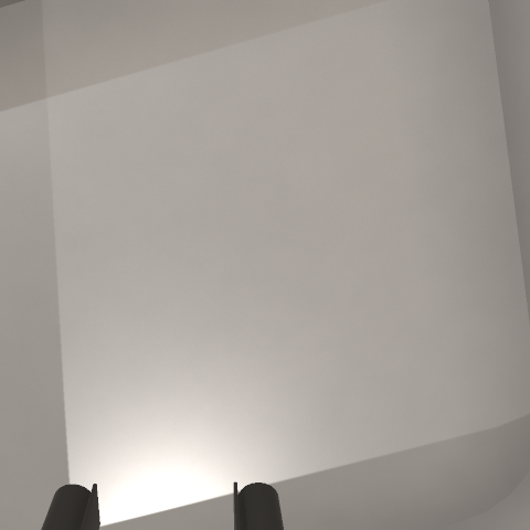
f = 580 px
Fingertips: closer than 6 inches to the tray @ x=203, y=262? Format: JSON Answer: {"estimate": true}
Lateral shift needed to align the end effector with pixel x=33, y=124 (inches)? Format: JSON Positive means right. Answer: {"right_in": -2.2}
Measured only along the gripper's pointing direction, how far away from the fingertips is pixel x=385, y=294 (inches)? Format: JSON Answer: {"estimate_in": 4.9}
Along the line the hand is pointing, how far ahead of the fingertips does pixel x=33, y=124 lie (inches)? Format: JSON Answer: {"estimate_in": 4.8}
